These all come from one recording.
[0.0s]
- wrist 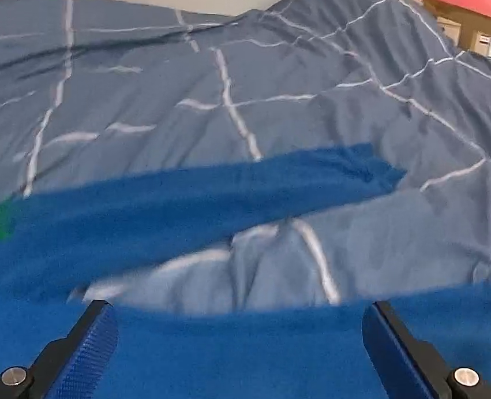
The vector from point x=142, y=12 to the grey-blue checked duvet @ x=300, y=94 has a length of 56.7 cm.
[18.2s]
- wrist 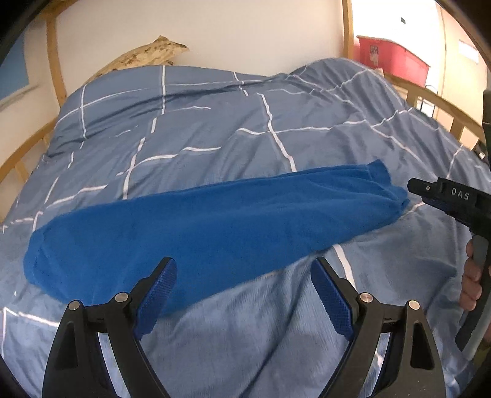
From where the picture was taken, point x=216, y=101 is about 56.9 cm away.
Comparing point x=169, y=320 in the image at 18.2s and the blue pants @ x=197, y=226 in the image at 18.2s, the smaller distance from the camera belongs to point x=169, y=320 in the image at 18.2s.
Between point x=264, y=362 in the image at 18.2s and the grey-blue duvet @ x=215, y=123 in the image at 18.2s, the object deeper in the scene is the grey-blue duvet @ x=215, y=123 in the image at 18.2s.
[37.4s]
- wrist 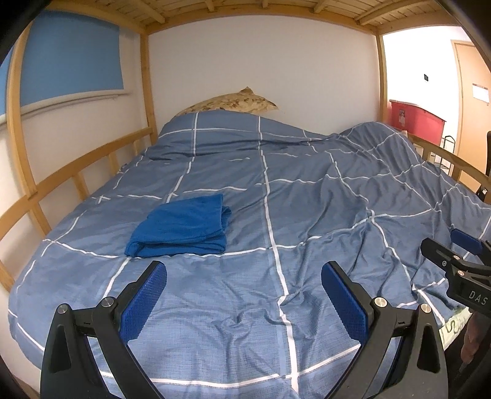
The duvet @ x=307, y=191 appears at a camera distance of 60.7 cm.
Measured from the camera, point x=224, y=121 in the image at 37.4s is 90.2 cm away.
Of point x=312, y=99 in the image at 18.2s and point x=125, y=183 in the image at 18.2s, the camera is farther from point x=312, y=99 in the image at 18.2s.
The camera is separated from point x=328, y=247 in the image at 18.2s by 19.5 cm.
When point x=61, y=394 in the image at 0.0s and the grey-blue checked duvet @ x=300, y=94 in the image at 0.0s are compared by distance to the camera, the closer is point x=61, y=394 in the image at 0.0s.
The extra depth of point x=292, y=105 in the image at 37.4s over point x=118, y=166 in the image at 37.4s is 29.4 cm.
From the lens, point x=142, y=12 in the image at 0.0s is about 86.5 cm away.
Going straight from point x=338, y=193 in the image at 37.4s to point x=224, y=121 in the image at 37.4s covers 66.6 cm.
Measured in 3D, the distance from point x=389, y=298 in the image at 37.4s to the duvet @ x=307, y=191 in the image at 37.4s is 43.7 cm.
